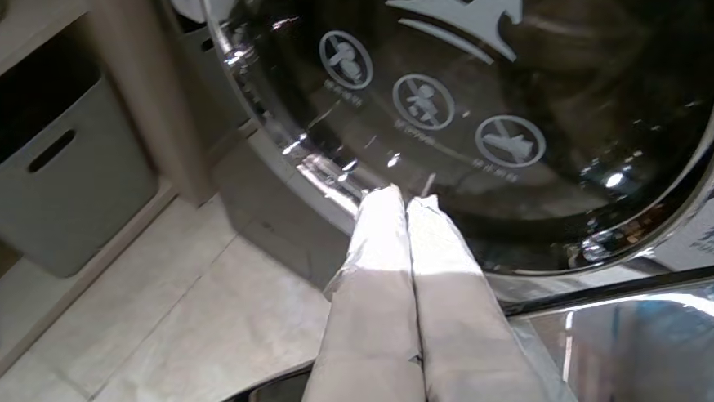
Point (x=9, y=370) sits 89.9 centimetres from the camera.
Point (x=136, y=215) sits 102.7 centimetres from the camera.
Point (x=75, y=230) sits 89.8 centimetres from the camera.
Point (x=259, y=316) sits 94.2 centimetres from the camera.
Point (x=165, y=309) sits 95.3 centimetres from the camera.
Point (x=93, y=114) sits 79.7 centimetres from the camera.
